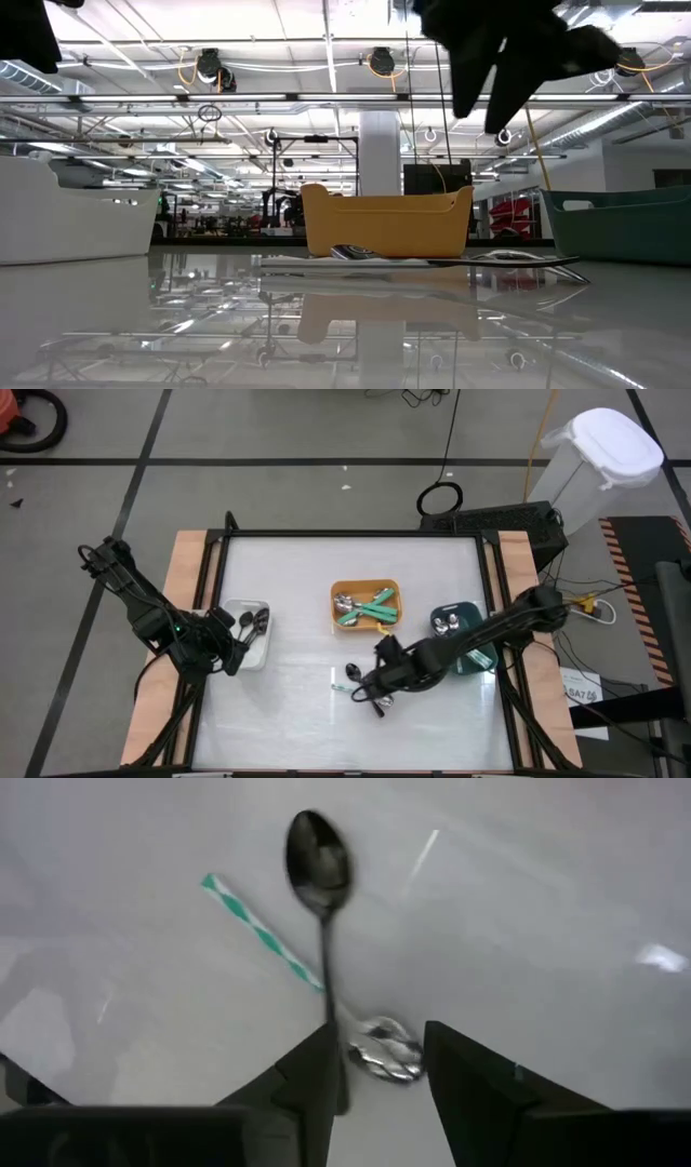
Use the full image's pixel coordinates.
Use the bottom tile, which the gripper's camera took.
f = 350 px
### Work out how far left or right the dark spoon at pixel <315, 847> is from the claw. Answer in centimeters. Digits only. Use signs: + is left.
+2.7

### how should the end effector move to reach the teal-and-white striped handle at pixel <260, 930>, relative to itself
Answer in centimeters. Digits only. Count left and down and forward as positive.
+6.4, -0.4, +11.7

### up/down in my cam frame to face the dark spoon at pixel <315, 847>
up

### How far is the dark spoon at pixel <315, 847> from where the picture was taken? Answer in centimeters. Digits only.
18.8

